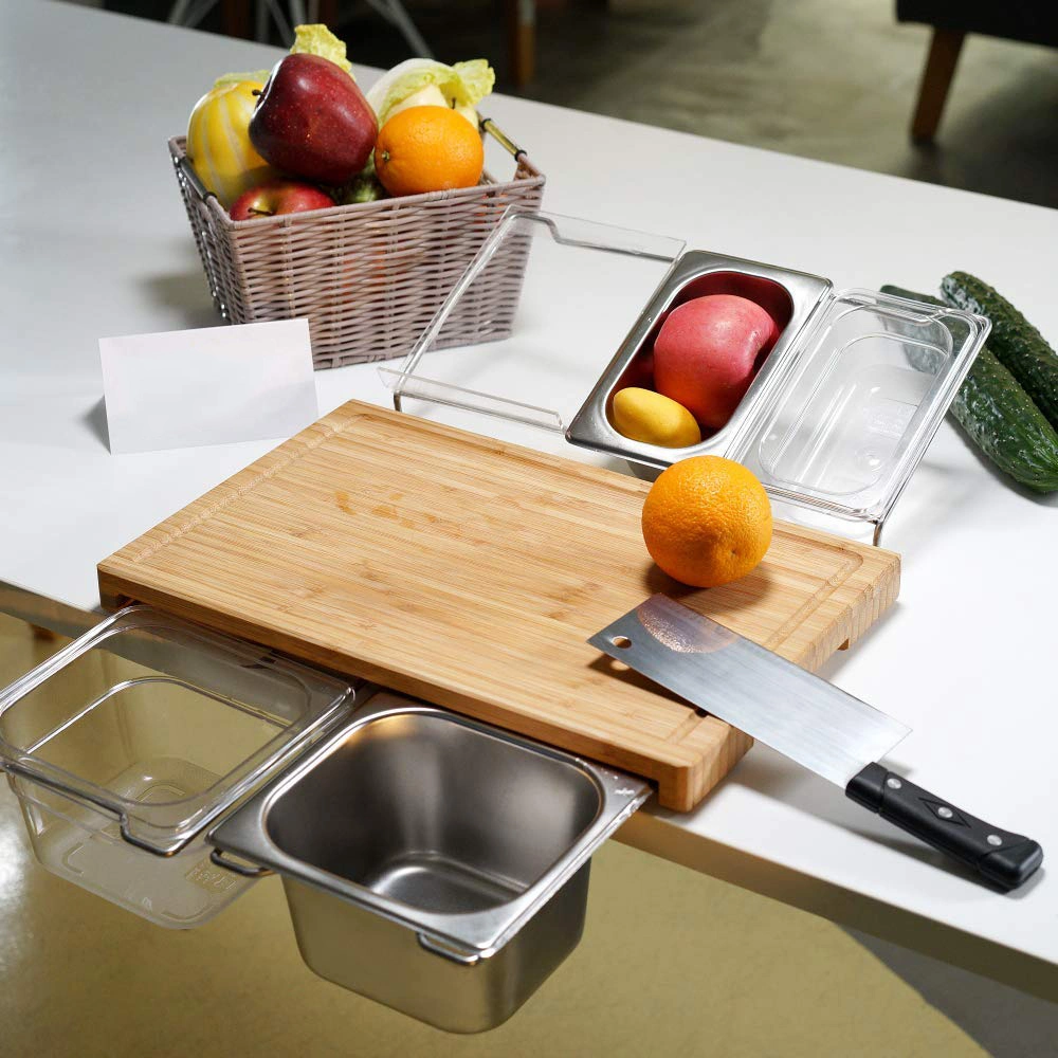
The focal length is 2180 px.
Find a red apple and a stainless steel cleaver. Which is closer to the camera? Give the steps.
Red apple: at (711, 354), depth ~ 141.8 cm
Stainless steel cleaver: at (807, 728), depth ~ 118.6 cm
Compare the depths: 118.6 < 141.8
Closer: stainless steel cleaver
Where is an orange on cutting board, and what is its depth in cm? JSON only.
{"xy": [707, 521], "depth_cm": 124.3}
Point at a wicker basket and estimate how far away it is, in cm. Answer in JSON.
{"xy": [366, 265], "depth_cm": 153.4}
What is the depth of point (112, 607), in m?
1.324
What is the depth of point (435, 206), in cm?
153.9
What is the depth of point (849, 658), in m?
1.296
